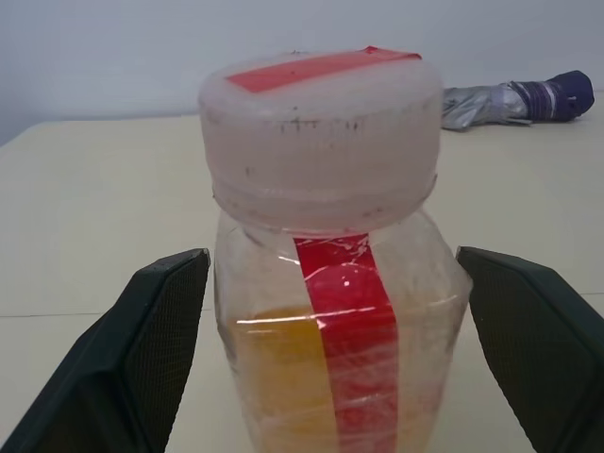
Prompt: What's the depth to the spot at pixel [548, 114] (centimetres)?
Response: Its depth is about 45.2 cm.

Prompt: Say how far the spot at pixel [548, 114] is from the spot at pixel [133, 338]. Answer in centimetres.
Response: 53.4 cm or so.

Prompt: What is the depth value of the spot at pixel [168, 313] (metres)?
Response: The spot at pixel [168, 313] sits about 0.071 m away.

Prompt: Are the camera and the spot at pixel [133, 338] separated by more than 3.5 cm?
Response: yes

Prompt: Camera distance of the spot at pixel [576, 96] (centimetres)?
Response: It's 44.2 cm away.

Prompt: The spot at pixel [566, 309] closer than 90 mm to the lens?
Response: yes

